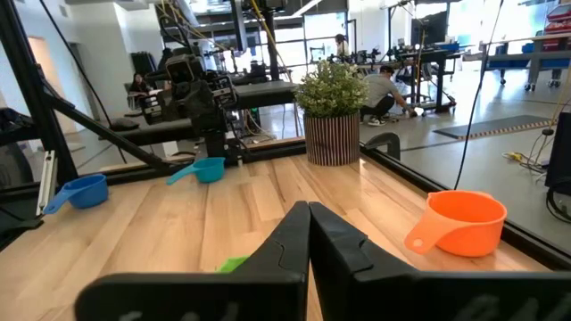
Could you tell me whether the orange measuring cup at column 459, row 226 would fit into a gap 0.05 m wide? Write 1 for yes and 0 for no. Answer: 0
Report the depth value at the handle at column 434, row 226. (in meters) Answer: around 0.33 m
